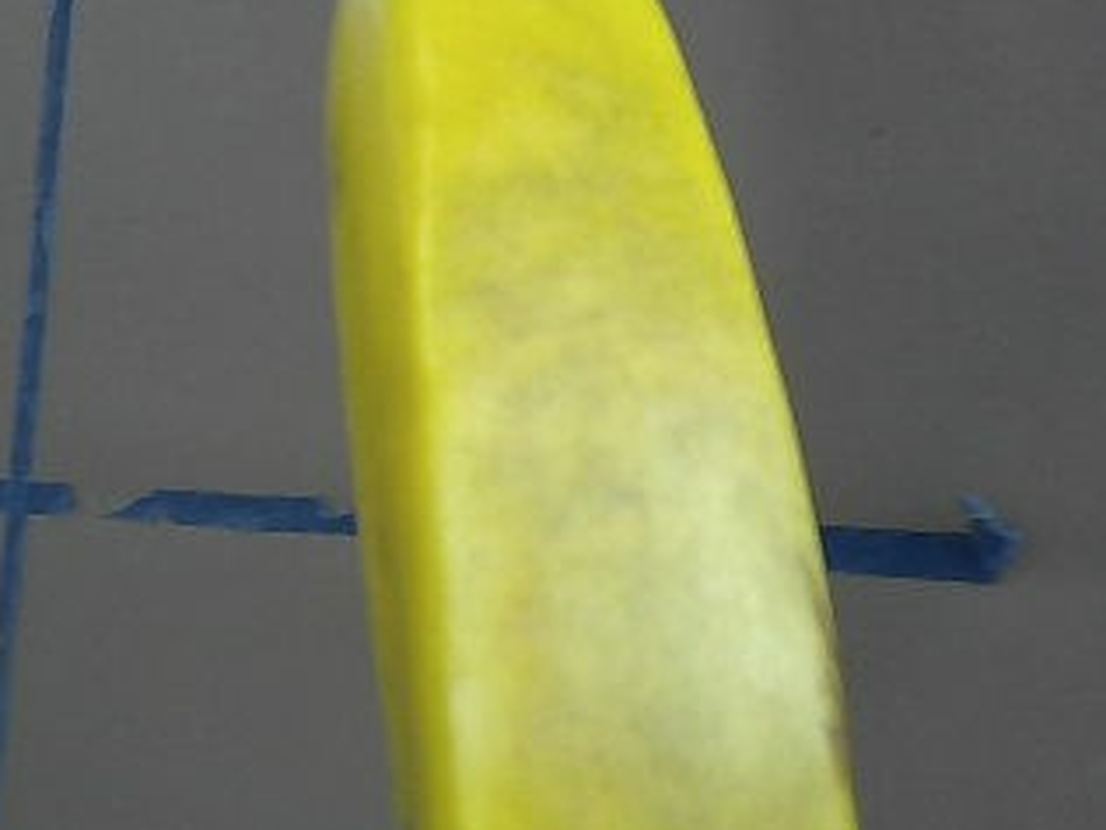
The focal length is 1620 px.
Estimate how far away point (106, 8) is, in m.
0.513
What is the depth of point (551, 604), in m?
0.111
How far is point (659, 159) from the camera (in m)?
0.127
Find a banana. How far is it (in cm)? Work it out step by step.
Position in the image: (589, 534)
Edges: (366, 558), (808, 511)
Size in the image = sqrt((808 - 366)**2 + (558 - 511)**2) = 444 px
True size ~ 3.2 cm
Distance = focal length * true size / size in the image = 1620 * 3.2 / 444 = 11.7 cm
